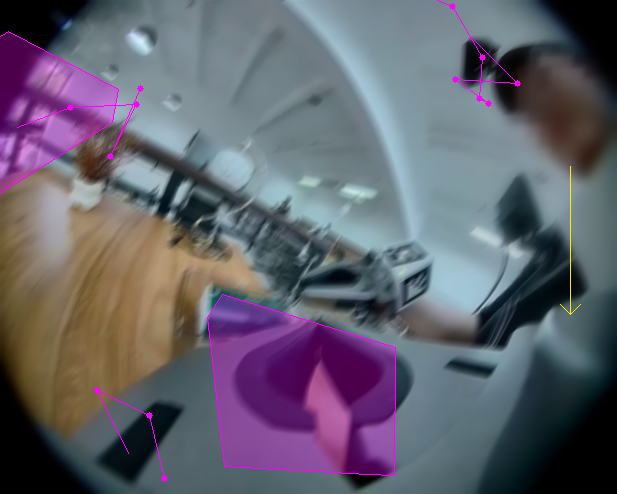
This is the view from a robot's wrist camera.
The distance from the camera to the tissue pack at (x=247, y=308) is 0.2 m.
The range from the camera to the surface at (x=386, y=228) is 4.2 m.
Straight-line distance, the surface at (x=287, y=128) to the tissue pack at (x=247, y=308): 4.9 m.
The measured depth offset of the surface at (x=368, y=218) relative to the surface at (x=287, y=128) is 1.1 m.
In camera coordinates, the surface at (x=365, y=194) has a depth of 4.0 m.
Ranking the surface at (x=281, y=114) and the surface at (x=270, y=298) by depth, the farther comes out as the surface at (x=281, y=114).
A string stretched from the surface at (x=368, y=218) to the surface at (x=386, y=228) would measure 0.7 m.
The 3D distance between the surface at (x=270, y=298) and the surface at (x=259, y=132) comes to 5.9 m.
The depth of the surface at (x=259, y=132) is 4.2 m.
